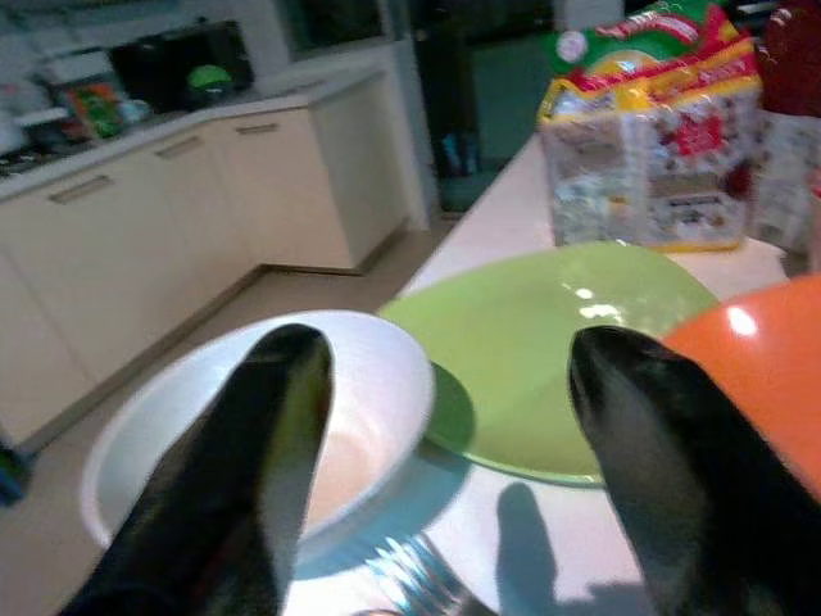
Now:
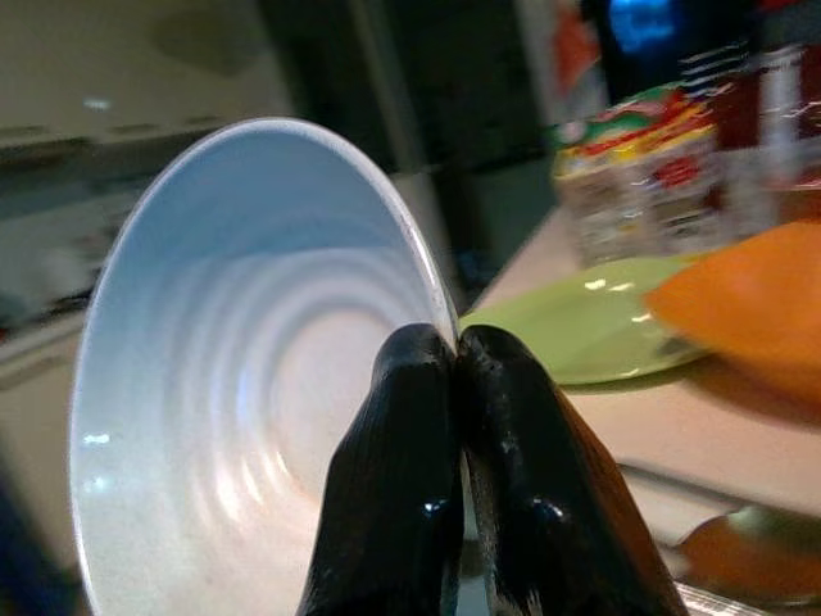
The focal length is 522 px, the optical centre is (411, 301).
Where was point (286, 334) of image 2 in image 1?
out of view
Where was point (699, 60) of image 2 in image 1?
out of view
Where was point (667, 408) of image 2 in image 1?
hidden
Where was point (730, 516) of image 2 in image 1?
out of view
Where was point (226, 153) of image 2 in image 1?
out of view
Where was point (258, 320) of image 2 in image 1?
out of view
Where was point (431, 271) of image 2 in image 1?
moved
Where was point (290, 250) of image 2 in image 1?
out of view
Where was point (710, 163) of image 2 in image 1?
[746, 128]
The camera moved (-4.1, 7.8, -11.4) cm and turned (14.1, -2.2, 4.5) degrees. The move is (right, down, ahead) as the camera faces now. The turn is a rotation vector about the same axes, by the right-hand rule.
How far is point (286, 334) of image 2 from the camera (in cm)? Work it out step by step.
Match in image 1: out of view, so can't triangulate
Depth by eye: about 17.7 cm
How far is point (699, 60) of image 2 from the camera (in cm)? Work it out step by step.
Match in image 1: out of view, so can't triangulate
Depth by eye: about 55.0 cm
